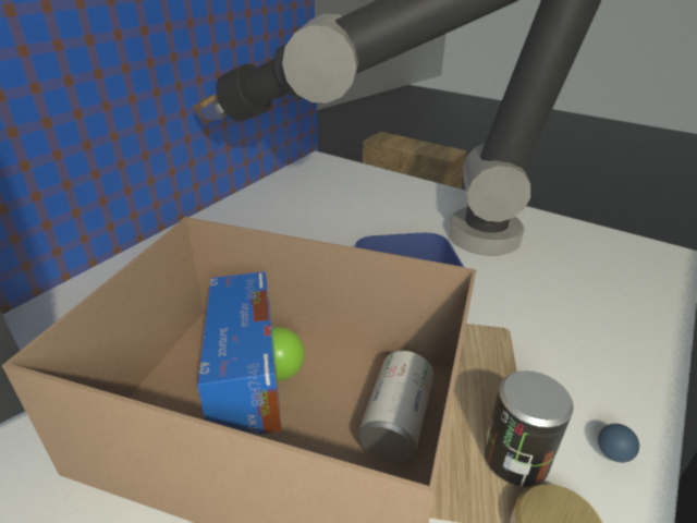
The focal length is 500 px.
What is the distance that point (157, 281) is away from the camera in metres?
0.66

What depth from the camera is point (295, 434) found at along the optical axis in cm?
60.1

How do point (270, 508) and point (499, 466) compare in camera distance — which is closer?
point (270, 508)

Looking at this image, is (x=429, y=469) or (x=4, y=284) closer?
(x=429, y=469)

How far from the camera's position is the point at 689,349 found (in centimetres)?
73.8

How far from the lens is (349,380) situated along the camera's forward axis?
0.67 meters

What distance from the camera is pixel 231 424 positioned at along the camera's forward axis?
0.48 metres

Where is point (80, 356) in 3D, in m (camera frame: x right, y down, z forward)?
(-0.294, 0.104, 0.548)

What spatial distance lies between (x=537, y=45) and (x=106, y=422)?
2.511ft

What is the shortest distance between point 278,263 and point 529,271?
472 mm

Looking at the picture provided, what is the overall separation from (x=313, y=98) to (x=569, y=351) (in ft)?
1.75

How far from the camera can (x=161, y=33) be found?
33.99 inches

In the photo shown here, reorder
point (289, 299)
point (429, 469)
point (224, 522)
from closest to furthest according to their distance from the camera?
point (224, 522) → point (429, 469) → point (289, 299)

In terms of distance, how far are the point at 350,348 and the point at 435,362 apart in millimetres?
122

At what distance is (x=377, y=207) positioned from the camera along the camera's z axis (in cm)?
109.7

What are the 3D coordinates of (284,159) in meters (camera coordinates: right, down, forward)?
(-0.161, -0.257, 1.264)

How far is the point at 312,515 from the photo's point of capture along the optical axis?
17.05 inches

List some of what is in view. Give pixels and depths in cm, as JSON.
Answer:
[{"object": "ball", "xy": [619, 442], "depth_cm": 55.8}, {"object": "can", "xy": [527, 427], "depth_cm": 49.7}, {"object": "box", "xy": [240, 356], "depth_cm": 48.6}]
